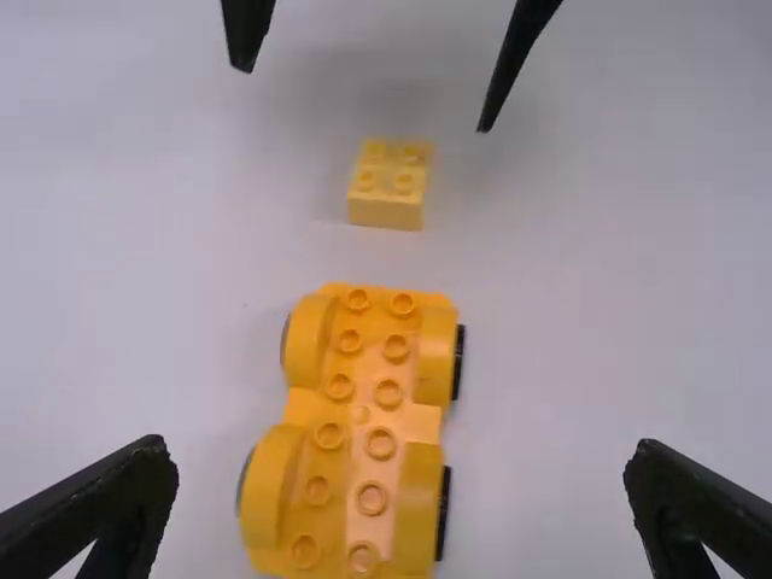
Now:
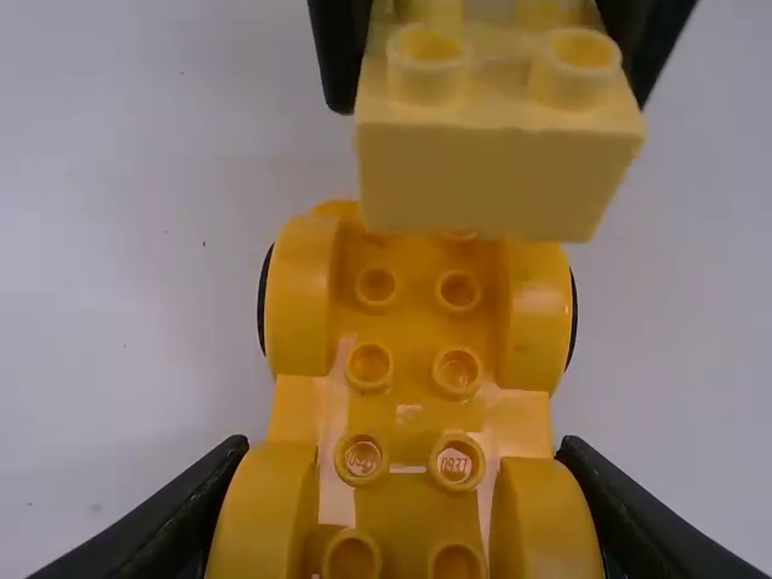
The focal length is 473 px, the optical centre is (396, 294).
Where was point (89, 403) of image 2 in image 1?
[177, 419]
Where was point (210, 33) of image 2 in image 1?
[242, 176]
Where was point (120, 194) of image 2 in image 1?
[188, 290]
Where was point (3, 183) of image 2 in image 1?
[118, 286]
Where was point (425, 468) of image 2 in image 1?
[363, 444]
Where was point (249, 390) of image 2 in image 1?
[270, 409]
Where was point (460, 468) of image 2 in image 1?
[383, 445]
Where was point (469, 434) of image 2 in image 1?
[391, 428]
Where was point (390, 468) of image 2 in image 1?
[345, 444]
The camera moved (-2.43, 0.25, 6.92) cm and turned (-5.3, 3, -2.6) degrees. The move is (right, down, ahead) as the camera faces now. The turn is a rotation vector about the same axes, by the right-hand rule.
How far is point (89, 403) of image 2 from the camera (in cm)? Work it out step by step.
Same point in image 1: (177, 419)
Lens distortion: small
Without the rotation = (177, 419) rotated by (5.3, -3, 2.6) degrees = (146, 365)
Parallax in x = 146 - 89 = 57 px
Pixels from centre = 146 - 396 = -250 px
Depth = (focal length * move right - pixels from centre * move ahead) / parallax = (473 * (-2.43) - (-250) * 6.92) / 57 = (-1149.39 - (-1730)) / 57 = 580.61 / 57 = 10.2 cm
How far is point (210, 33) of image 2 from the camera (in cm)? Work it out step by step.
Same point in image 1: (242, 176)
Lens distortion: small
Without the rotation = (242, 176) rotated by (5.3, -3, 2.6) degrees = (216, 118)
Parallax in y = 118 - 33 = 85 px
Pixels from centre = 118 - 294 = -176 px
Depth = (focal length * move down - pixels from centre * move ahead) / parallax = (473 * 0.25 - (-176) * 6.92) / 85 = (118.25 - (-1217.92)) / 85 = 1336.17 / 85 = 15.7 cm
